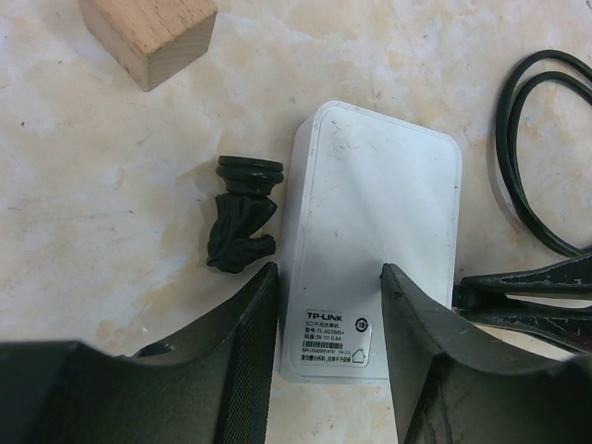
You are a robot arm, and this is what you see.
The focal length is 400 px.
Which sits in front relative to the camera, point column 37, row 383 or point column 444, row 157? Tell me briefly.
Point column 37, row 383 is the nearer one.
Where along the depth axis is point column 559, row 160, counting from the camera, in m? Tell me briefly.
That's 0.219 m.
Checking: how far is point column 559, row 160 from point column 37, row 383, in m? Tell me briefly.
My estimate is 0.258 m.
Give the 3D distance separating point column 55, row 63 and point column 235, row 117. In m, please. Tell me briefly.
The distance is about 0.061 m.
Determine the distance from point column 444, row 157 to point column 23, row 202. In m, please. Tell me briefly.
Around 0.151 m, point to point.
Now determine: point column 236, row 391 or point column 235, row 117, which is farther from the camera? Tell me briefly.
Point column 235, row 117 is further.
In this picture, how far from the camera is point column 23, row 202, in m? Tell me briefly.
0.135 m.
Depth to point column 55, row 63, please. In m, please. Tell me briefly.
I'd say 0.142 m.
